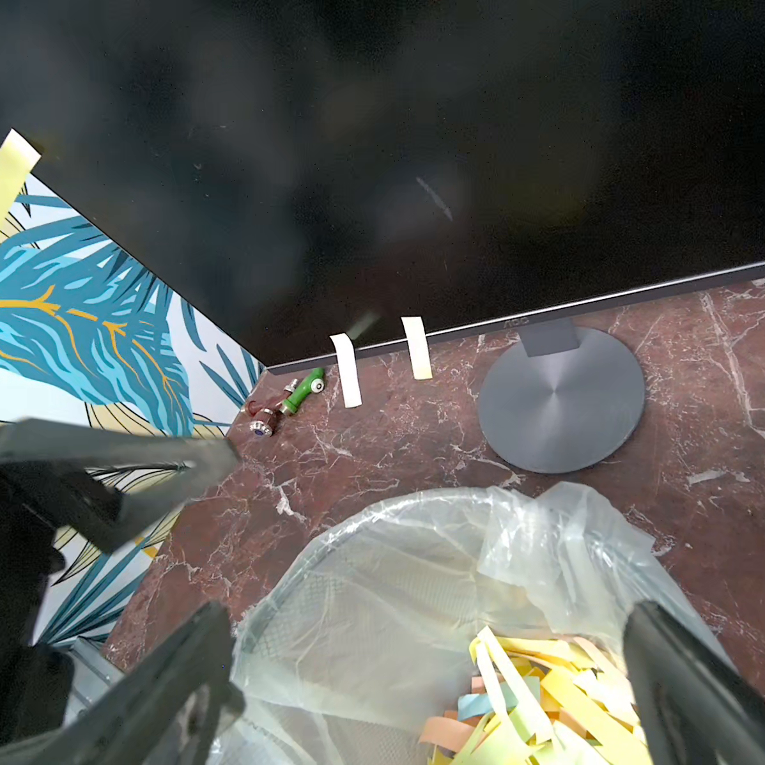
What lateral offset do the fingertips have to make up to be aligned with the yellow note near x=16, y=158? For the yellow note near x=16, y=158: 30.2 cm left.
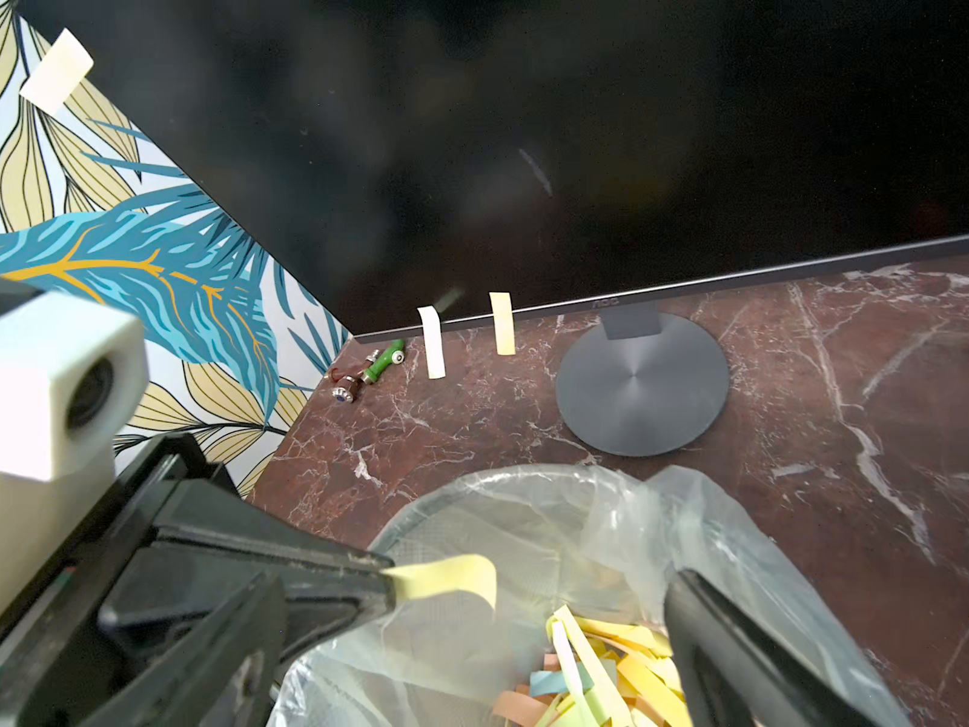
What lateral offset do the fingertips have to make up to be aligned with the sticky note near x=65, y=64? For the sticky note near x=65, y=64: 29.0 cm left.
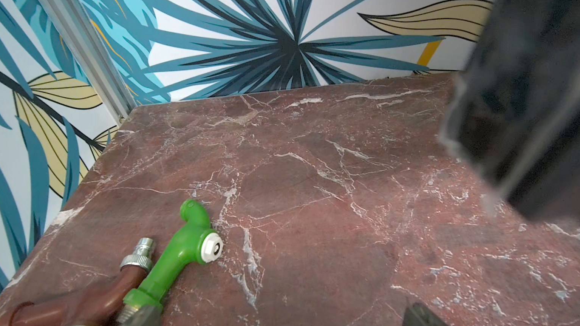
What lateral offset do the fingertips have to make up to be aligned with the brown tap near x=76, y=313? For the brown tap near x=76, y=313: 14.7 cm left.
